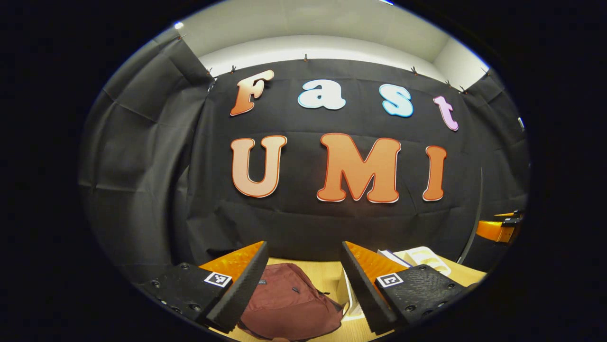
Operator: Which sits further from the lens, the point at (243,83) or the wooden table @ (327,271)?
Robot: The point at (243,83).
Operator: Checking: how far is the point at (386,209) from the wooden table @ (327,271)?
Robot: 44.4 centimetres.
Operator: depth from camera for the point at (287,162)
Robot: 70.6 centimetres.
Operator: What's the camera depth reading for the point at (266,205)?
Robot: 71.5 centimetres.
